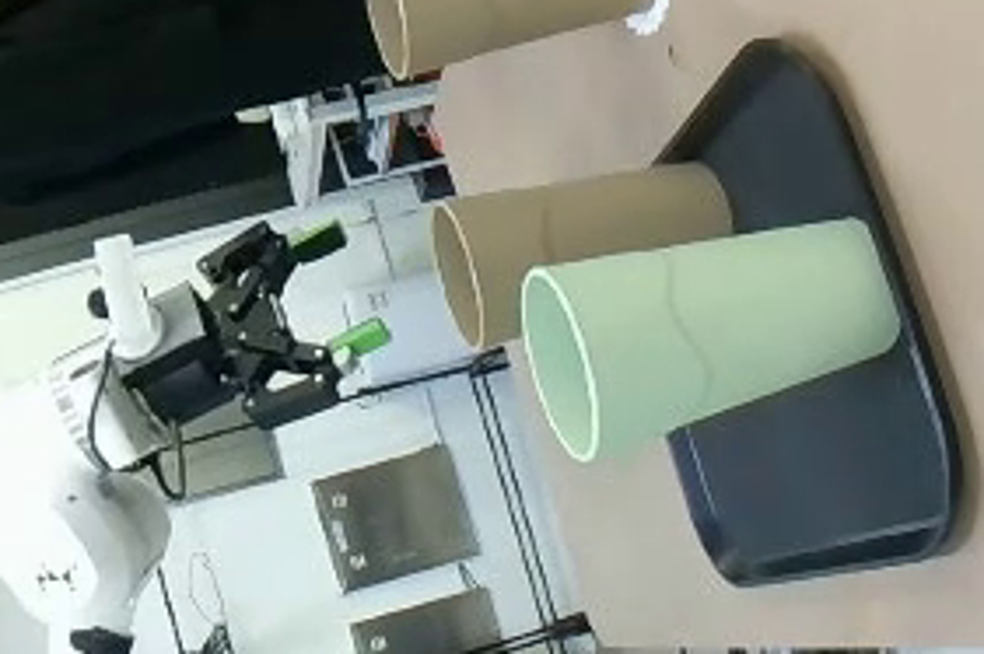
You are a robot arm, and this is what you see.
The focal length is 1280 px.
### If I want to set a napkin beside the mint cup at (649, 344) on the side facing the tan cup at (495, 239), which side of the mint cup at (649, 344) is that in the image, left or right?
left

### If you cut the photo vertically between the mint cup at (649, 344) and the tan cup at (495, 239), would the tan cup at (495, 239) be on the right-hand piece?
no

